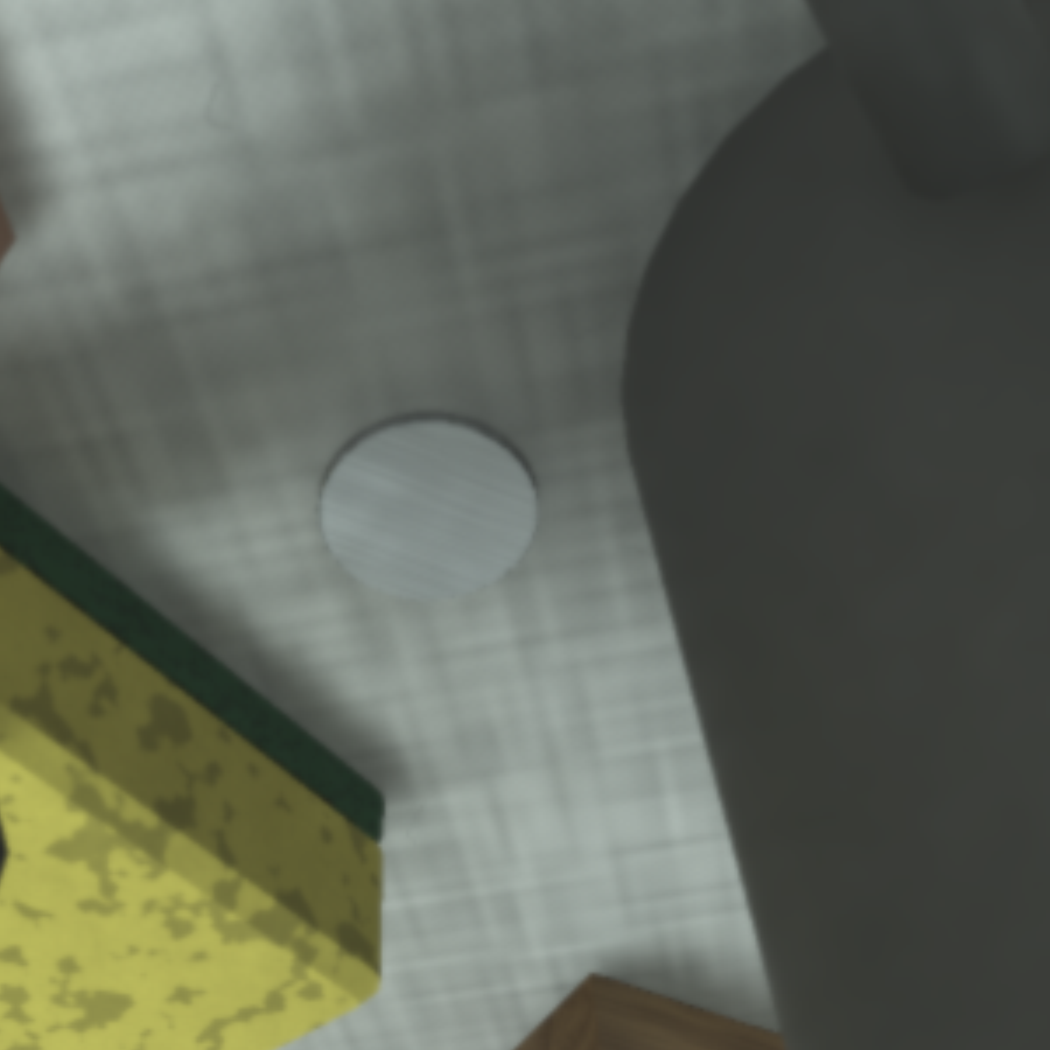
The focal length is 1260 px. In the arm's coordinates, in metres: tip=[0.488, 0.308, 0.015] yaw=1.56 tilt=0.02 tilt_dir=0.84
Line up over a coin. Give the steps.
Coin: pixel (428, 505)
Spot straight below the gripper: (458, 527)
Error right in the image ≈ -0.002 m
Error up in the image ≈ 0.002 m
Image right, in the arm's axes = (cos(yaw), sin(yaw)) = (cos(1.56), sin(1.56)) = (0.011, 1.000)
Image up, in the arm's axes = (-sin(yaw), cos(yaw)) = (-1.000, 0.011)
Move = error right * image right + error up * image up = -0.002 * (0.011, 1.000) + 0.002 * (-1.000, 0.011) = (-0.002, -0.002) m
Goal = tip + move = (0.488, 0.308) + (-0.002, -0.002) = (0.486, 0.306) m
Length of the move = sqrt((-0.002)^2 + (-0.002)^2) = 0.003 m
Lined up to begin with (within 0.02 m)? 0.003 < 0.02, so yes
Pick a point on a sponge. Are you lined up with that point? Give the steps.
Sponge: pixel (89, 729)
Spot straight below the gripper: (458, 527)
Error right in the image ≈ -0.031 m
Error up in the image ≈ -0.007 m
Image right, in the arm's axes = (cos(yaw), sin(yaw)) = (cos(1.56), sin(1.56)) = (0.011, 1.000)
Image up, in the arm's axes = (-sin(yaw), cos(yaw)) = (-1.000, 0.011)
Move = error right * image right + error up * image up = -0.031 * (0.011, 1.000) + (-0.007) * (-1.000, 0.011) = (0.007, -0.031) m
Goal = tip + move = (0.488, 0.308) + (0.007, -0.031) = (0.495, 0.277) m
Length of the move = sqrt(0.007^2 + (-0.031)^2) = 0.032 m
Lined up (within 0.02 m)? 0.032 >= 0.02, so no
